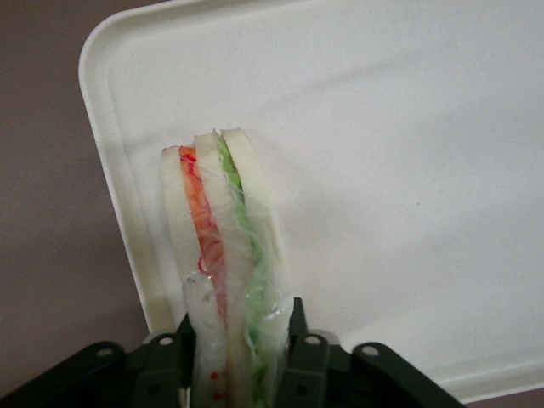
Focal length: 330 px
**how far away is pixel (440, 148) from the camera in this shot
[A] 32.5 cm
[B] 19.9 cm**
B

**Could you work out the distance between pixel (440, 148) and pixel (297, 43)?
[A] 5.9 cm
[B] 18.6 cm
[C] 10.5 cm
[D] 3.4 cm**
C

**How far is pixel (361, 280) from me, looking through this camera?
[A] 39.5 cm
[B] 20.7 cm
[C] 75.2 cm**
B

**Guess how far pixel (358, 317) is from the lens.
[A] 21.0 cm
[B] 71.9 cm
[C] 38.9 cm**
A

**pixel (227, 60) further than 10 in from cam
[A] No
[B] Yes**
A

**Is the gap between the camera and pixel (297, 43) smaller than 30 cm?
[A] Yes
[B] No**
A

